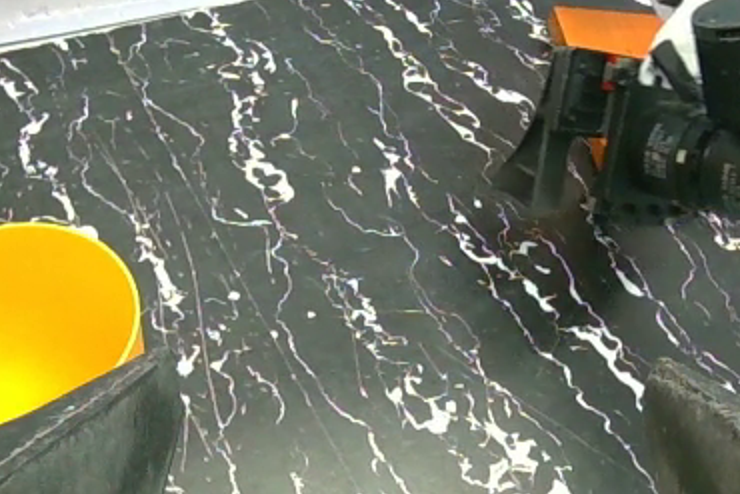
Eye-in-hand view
the yellow cup lateral offset from the fingertips (cm; count right as positive): -17.1
fingers to the yellow cup forward along the tool axis (cm): 11.1
